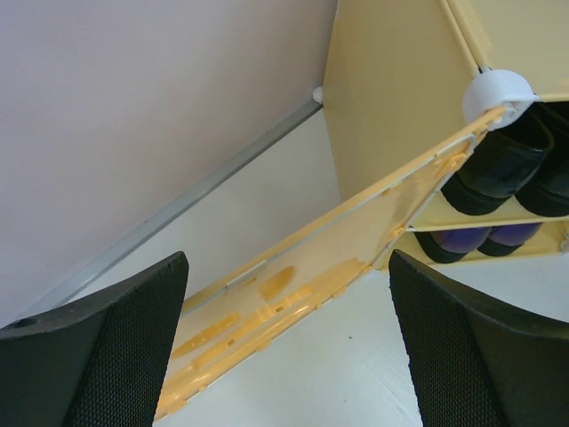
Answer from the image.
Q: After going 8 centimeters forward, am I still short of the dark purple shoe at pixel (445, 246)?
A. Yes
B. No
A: A. Yes
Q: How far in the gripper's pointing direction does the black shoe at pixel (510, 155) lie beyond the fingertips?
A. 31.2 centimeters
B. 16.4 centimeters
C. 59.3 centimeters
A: B. 16.4 centimeters
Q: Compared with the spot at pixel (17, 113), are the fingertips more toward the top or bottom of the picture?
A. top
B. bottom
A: B. bottom
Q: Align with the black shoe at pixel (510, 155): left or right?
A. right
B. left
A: A. right
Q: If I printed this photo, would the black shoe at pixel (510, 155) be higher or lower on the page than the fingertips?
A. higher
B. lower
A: A. higher
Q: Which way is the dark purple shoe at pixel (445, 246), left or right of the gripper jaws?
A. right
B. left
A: A. right
